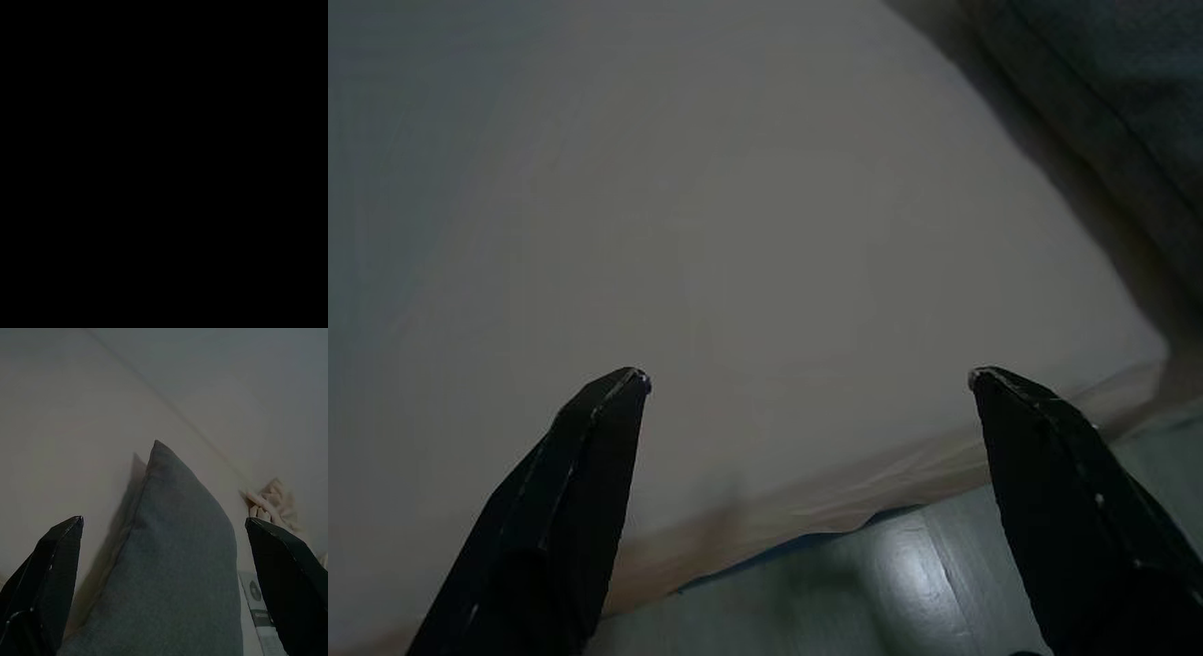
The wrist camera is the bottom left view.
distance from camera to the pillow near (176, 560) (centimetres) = 35.0
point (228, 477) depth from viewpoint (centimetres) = 93.4
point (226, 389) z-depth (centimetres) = 88.1
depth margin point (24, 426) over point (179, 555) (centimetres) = 8.9
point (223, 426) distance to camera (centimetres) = 94.3
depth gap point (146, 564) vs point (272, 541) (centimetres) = 23.1
